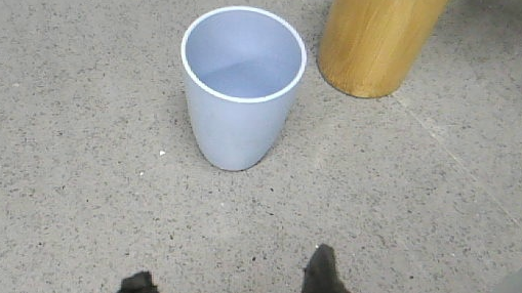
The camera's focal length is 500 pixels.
Going straight from the matte pale blue cup at x=244, y=56 to the tall yellow-brown bamboo holder at x=383, y=15 covers 0.106 metres.
In reality, the matte pale blue cup is 0.068 metres wide.
The true length of the matte pale blue cup, not its pixel size, is 0.117 metres.
